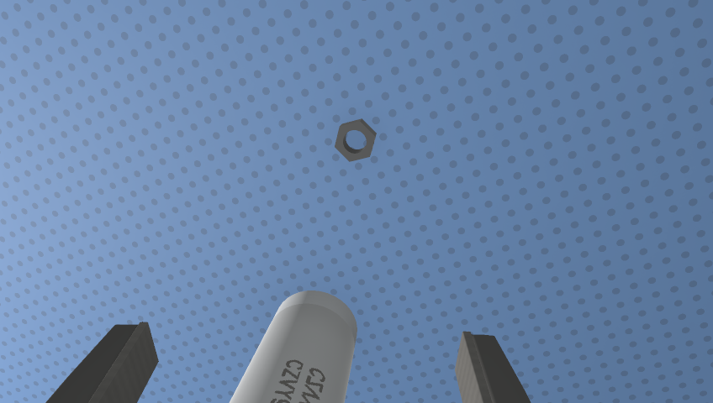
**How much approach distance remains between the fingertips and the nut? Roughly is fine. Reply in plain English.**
That'd be 14 centimetres.

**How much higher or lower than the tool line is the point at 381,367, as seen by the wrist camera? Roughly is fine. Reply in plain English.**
Roughly 15 centimetres down.

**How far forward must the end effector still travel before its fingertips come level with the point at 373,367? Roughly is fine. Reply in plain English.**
The point at 373,367 is 12 centimetres ahead.

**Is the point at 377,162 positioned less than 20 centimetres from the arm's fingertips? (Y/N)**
Y

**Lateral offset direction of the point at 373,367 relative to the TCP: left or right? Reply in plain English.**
I'm going with right.

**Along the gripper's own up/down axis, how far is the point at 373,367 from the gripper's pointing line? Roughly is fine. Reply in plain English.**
It's 15 centimetres down.

